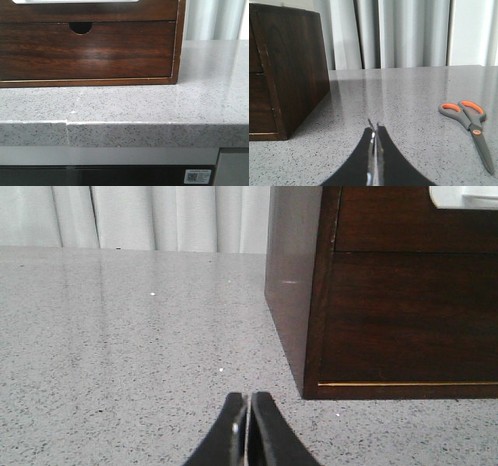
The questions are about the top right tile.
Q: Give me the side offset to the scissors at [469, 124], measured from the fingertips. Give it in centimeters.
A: Best guess: 15.5 centimeters right.
